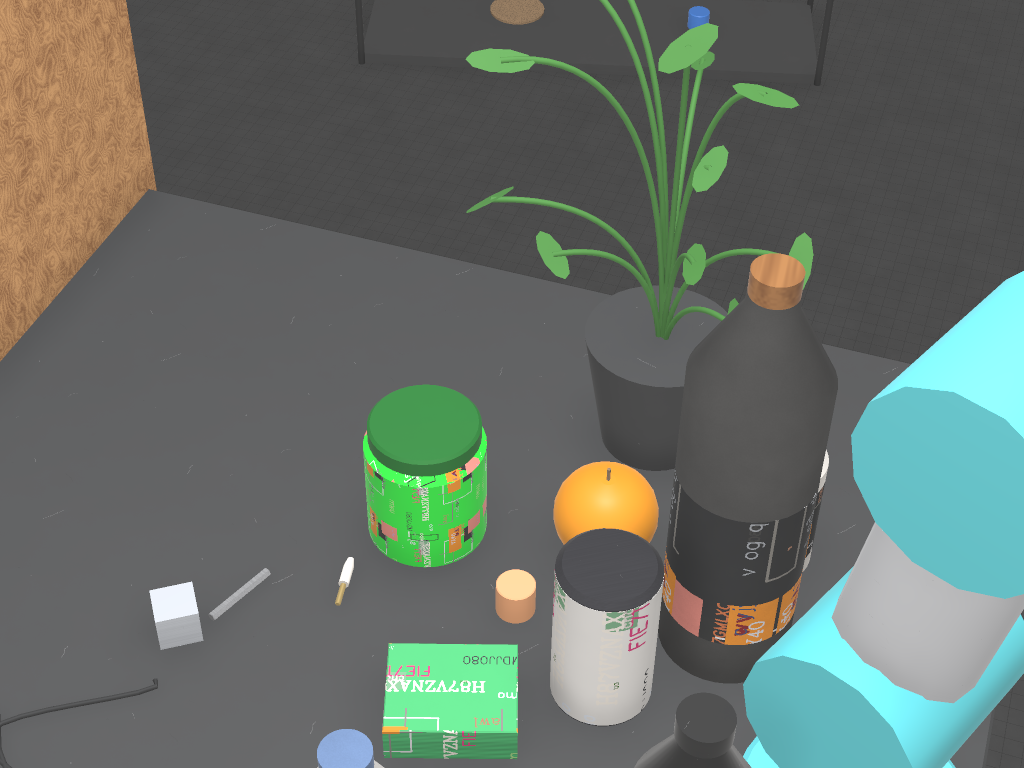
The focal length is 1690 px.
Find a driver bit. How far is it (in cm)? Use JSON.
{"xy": [239, 594], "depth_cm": 114.7}
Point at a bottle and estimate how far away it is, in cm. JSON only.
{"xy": [746, 478], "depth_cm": 97.4}
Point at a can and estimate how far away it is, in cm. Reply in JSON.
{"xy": [605, 625], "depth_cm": 100.4}
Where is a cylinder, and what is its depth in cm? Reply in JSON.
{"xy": [515, 596], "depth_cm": 112.2}
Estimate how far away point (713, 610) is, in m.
1.06
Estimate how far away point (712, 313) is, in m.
1.14
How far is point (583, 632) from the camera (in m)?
1.01
